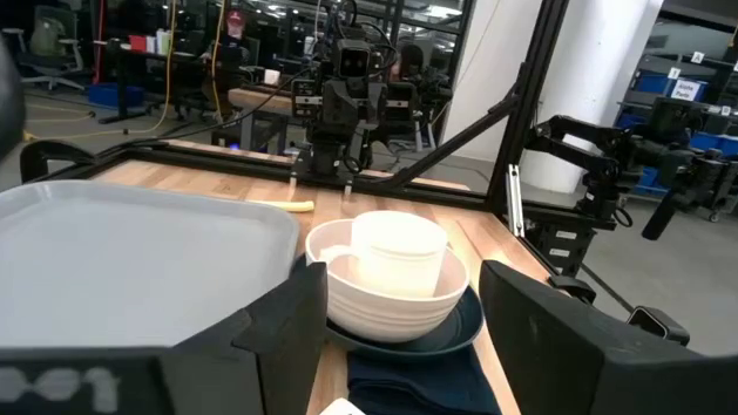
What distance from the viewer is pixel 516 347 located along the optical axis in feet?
0.28

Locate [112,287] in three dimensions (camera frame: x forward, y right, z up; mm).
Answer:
(361, -245, -77)

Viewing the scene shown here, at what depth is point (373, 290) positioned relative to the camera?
30.9 centimetres

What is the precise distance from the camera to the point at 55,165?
23.52 inches

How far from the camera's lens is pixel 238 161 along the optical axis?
0.78 meters

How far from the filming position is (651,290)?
2614 millimetres

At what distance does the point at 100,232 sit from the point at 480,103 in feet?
14.07

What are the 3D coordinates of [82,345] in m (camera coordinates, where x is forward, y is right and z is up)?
(0.292, -0.222, -0.107)

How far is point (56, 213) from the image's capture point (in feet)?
1.53

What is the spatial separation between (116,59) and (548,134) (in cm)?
447.7

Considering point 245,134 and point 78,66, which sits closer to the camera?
point 245,134

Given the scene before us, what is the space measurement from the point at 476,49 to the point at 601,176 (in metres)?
3.78

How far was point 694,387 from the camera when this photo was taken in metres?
0.04

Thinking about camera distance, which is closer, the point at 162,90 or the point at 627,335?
the point at 627,335

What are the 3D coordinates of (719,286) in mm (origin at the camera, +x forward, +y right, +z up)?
(2898, 2739, -618)

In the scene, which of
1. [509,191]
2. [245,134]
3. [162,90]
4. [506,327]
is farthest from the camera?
[162,90]

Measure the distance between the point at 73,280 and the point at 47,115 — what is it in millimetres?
4425

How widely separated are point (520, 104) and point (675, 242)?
4.18 meters

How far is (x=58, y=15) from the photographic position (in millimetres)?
4173

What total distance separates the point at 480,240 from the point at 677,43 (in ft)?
16.19

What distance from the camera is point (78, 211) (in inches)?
19.00

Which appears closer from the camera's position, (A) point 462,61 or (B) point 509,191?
(B) point 509,191

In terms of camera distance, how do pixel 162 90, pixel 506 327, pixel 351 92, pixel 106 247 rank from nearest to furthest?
1. pixel 506 327
2. pixel 106 247
3. pixel 351 92
4. pixel 162 90
